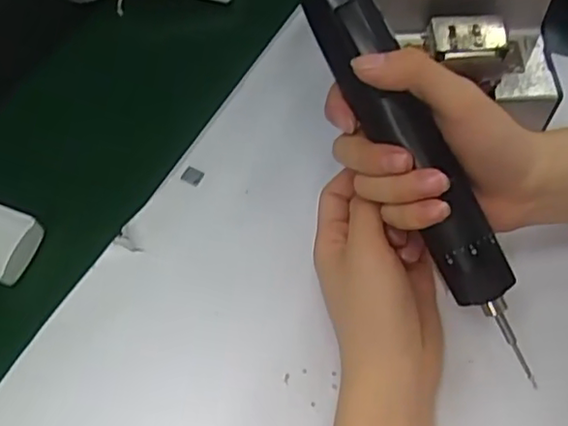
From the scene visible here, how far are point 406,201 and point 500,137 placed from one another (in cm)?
5.6

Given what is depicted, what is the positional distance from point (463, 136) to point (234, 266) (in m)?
0.174

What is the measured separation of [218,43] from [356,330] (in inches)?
14.36

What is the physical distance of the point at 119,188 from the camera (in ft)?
2.414

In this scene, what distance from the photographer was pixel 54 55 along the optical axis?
0.627 m

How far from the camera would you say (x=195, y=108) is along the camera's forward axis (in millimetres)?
681

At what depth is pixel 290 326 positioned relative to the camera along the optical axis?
15.46 inches

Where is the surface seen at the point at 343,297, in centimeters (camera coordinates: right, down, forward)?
(3.2, 4.5, 34.8)

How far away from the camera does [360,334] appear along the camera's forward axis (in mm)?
340

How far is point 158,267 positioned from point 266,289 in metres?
0.072

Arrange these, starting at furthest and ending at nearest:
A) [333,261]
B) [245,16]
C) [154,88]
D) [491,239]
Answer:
1. [154,88]
2. [245,16]
3. [333,261]
4. [491,239]

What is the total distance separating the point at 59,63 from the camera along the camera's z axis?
63.5 cm

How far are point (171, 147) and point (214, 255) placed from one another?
0.321 metres

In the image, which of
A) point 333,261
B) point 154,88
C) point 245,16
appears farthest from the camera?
point 154,88

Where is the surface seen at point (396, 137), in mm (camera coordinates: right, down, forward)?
(59, -40, 332)

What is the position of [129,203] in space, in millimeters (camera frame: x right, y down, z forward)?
(-184, -11, 744)

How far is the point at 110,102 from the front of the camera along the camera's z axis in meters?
0.672

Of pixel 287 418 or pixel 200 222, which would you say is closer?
pixel 287 418

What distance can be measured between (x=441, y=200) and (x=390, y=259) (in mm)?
47

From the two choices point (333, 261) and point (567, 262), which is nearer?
point (333, 261)

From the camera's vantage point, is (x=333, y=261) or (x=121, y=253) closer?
(x=333, y=261)

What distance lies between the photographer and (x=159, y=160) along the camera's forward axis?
2.374ft

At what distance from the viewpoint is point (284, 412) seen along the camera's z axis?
370mm
